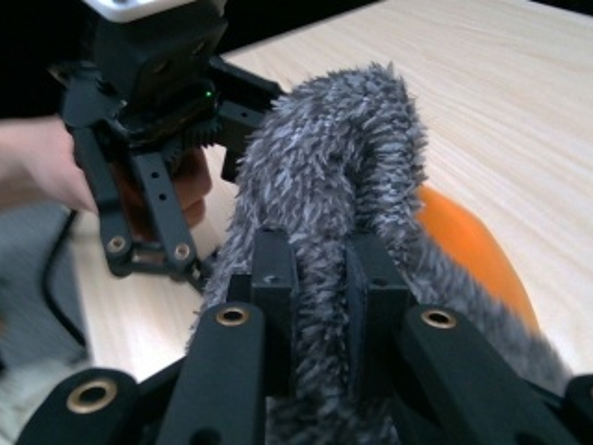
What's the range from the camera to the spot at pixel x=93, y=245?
Around 30.7 cm.
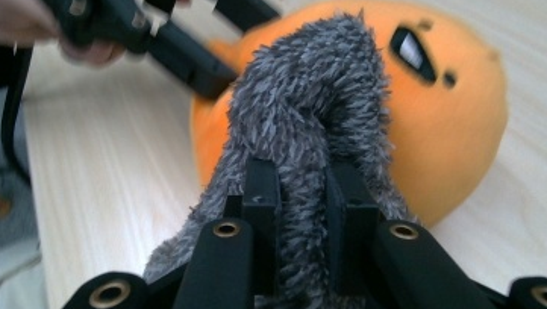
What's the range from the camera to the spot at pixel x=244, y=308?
Around 4.8 cm.
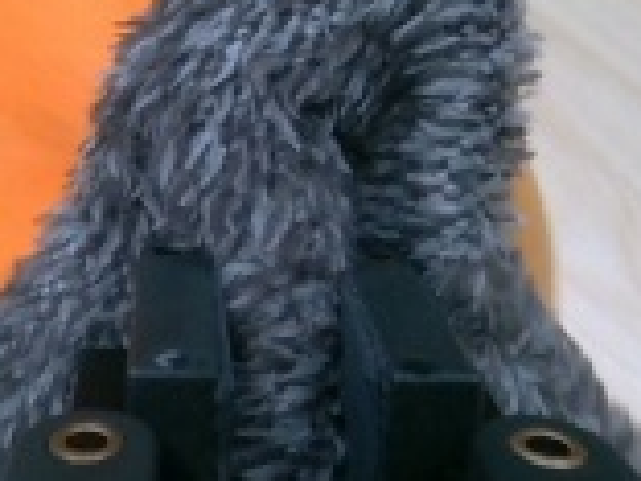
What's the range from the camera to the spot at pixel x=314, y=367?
Around 8.7 cm.
